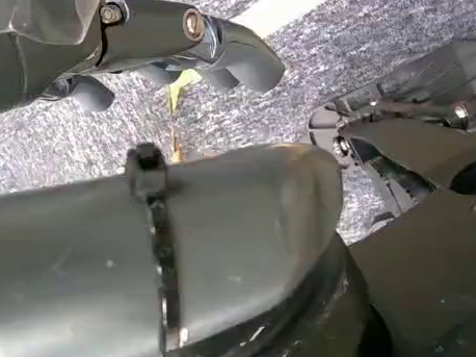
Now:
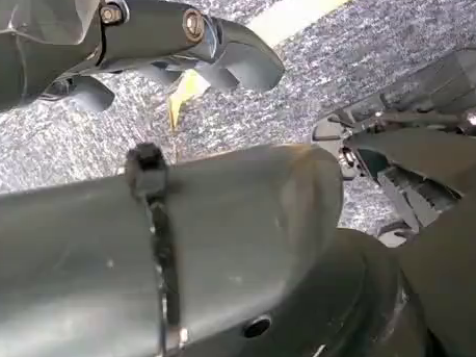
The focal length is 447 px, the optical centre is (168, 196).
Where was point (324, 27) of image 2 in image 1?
[324, 14]
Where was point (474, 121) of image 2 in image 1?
[461, 114]
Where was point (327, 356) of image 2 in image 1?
[265, 337]
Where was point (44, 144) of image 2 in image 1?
[45, 125]
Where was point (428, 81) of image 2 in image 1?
[425, 72]
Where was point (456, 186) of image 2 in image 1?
[434, 179]
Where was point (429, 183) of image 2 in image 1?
[411, 175]
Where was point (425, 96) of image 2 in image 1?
[421, 86]
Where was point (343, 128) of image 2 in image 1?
[339, 117]
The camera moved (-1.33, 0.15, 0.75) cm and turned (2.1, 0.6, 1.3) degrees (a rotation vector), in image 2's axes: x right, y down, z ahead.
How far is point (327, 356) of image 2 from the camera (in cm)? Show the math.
Match in image 1: (265, 337)
Lens distortion: small
Corrected for the turn = (265, 337) rotated by (-2.1, -0.6, -1.3) degrees = (265, 353)
Parallax in x = 265 - 327 = -62 px
Pixels from centre = 265 - 168 = 97 px
Depth = (focal length · move right - pixels from centre · move ahead) / parallax = (447 · (-1.33) - 97 · 0.75) / (-62) = (-594.51 - 72.75) / (-62) = -667.26 / (-62) = 10.8 cm
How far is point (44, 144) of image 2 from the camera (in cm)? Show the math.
Match in image 1: (45, 125)
Lens distortion: small
Corrected for the turn = (45, 125) rotated by (-2.1, -0.6, -1.3) degrees = (39, 144)
Parallax in x = 39 - 44 = -5 px, too small to triangulate
Depth by eye ≈ 94.2 cm
